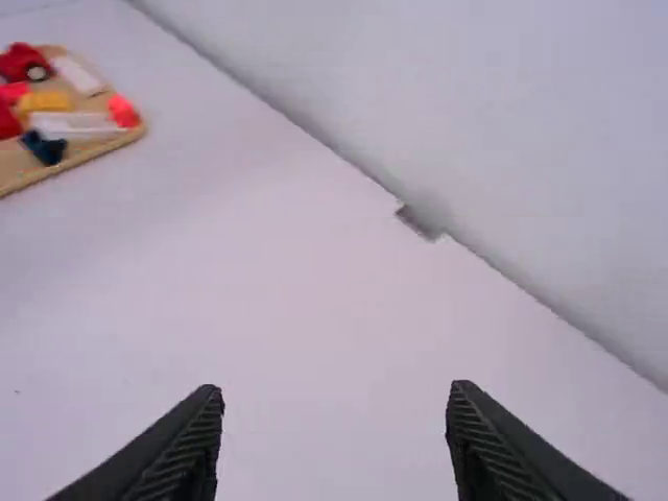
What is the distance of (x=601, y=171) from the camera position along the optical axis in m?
0.395

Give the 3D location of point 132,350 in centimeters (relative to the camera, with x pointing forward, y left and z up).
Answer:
(39.1, 19.5, -9.1)

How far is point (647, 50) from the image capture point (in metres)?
0.325

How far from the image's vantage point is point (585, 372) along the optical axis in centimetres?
45.6

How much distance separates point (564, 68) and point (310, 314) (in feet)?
1.120

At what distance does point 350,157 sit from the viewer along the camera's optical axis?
626 millimetres

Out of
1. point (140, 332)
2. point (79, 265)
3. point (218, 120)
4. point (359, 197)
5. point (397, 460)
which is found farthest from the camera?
point (218, 120)

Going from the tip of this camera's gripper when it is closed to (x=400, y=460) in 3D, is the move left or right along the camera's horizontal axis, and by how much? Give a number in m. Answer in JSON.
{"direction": "right", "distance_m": 0.058}

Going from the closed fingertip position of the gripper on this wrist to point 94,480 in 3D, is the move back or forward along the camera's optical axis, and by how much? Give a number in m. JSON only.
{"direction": "back", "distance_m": 0.039}

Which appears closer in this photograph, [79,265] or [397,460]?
[397,460]

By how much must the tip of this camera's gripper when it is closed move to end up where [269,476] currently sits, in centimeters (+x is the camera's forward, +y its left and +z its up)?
(25.2, 5.7, -15.4)

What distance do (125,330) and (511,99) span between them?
17.85 inches

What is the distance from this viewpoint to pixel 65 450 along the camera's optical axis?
0.334 m

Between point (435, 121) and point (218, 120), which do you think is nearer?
point (435, 121)

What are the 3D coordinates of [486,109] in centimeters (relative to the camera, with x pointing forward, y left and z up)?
(44.1, -16.4, 15.9)

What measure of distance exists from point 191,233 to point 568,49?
0.426 meters

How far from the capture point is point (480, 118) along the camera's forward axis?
45.2 centimetres

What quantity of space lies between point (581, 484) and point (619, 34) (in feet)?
1.317

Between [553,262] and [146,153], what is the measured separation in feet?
1.762

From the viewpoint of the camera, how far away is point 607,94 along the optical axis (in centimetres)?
35.8

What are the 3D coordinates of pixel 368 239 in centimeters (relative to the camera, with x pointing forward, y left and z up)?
(52.1, -4.3, 2.0)

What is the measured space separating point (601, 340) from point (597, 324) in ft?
0.082

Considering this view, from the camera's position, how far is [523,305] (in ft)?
1.637

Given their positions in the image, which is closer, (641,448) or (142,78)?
(641,448)

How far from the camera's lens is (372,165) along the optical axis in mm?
605

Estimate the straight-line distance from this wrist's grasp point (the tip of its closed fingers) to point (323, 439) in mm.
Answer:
306

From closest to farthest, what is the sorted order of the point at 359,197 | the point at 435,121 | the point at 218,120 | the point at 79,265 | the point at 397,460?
the point at 397,460, the point at 79,265, the point at 435,121, the point at 359,197, the point at 218,120
